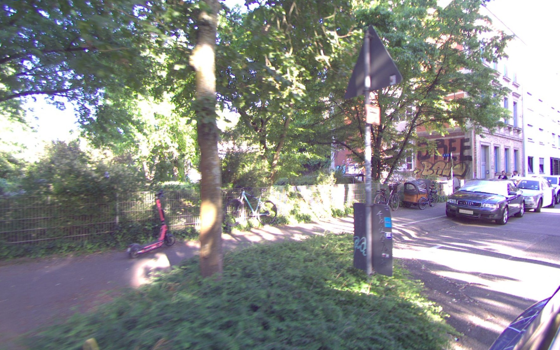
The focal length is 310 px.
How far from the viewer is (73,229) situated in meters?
6.96

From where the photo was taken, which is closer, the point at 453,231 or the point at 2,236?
the point at 2,236

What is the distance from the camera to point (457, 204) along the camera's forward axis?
10.7 meters

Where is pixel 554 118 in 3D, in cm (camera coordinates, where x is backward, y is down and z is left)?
(-3260, -561, -2822)

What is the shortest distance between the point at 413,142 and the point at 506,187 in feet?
26.3

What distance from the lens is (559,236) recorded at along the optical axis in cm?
805

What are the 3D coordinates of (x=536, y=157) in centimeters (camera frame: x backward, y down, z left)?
(-2841, -150, -2304)

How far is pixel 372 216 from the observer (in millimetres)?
11112

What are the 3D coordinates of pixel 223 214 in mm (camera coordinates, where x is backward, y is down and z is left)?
(-9566, 1179, 1760)

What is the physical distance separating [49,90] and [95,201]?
9784 mm

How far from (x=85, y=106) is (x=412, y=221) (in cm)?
1382

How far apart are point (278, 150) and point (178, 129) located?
24237mm

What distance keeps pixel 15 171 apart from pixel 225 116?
5.51 metres

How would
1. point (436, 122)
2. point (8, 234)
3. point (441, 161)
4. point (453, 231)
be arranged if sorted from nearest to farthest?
point (8, 234), point (453, 231), point (436, 122), point (441, 161)

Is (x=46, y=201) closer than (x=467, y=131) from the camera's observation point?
Yes

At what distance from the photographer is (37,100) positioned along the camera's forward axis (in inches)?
575

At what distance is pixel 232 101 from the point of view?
4.30 m

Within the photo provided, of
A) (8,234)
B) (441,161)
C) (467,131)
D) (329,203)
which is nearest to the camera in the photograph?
(8,234)

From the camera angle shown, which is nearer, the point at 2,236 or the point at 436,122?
the point at 2,236

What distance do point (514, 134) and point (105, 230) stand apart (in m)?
27.8

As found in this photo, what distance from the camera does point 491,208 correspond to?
10.1m

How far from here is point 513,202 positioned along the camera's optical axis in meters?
10.6

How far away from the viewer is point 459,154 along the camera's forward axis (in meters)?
19.9
